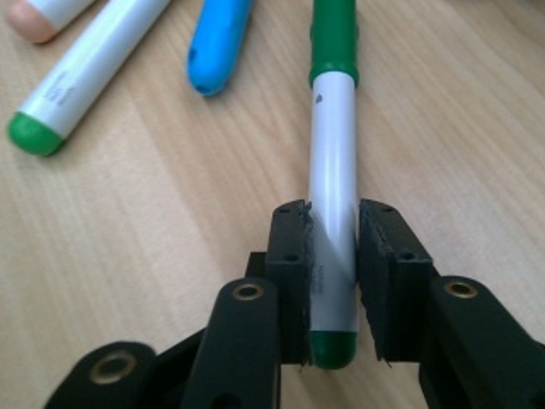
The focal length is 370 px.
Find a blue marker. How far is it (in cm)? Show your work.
Location: (220, 46)
Edge pixels: (193, 39), (239, 51)
Size in the image = √((239 − 193)² + (51 − 39)²) = 48 px
True size ≈ 1.6 cm
Distance from the camera = focal length × true size / size in the image = 370 × 1.6 / 48 = 12.3 cm
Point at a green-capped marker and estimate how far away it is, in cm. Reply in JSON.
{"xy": [332, 171], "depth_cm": 9.8}
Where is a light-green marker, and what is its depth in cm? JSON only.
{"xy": [70, 84], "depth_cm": 12.1}
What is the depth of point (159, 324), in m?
0.111
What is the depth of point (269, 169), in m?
0.127
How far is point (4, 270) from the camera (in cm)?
11.5
